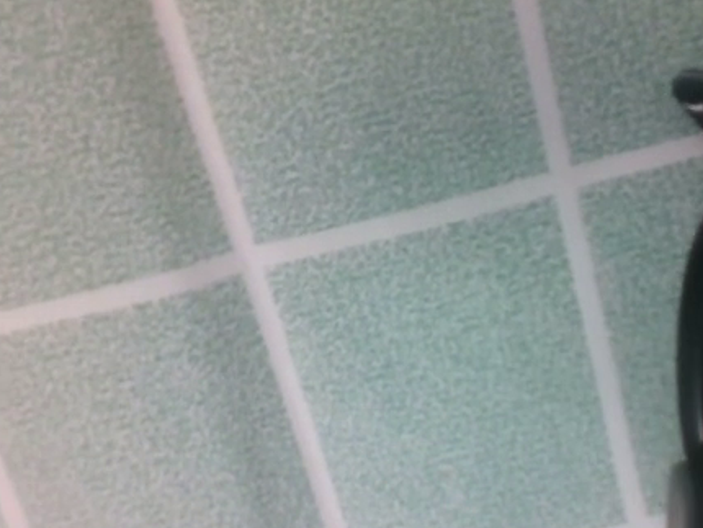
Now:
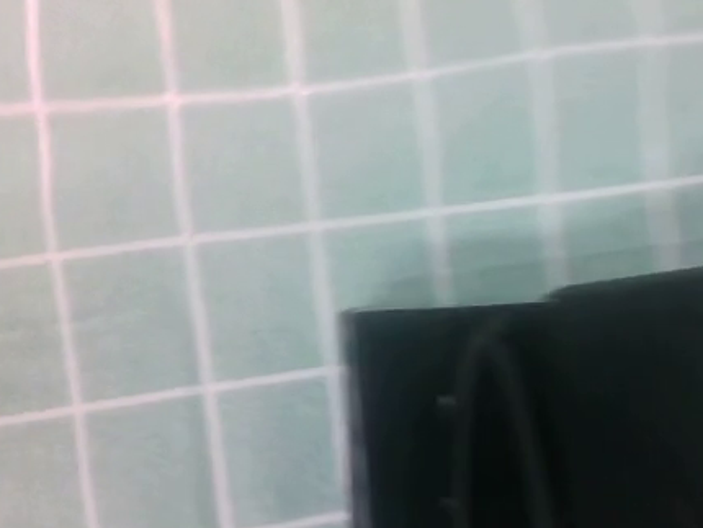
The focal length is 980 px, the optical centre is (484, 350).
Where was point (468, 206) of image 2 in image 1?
out of view
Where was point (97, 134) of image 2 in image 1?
out of view
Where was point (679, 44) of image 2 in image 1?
out of view
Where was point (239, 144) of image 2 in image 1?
out of view
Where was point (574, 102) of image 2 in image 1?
out of view
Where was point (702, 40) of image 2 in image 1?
out of view
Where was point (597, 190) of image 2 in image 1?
out of view
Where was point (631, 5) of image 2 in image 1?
out of view
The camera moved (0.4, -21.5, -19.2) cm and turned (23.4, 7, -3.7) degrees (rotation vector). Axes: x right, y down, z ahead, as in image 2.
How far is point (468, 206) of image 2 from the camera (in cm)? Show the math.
Match in image 1: out of view, so can't triangulate
Depth ≈ 34.2 cm
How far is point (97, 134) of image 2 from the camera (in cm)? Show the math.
Match in image 1: out of view, so can't triangulate
Depth ≈ 32.1 cm
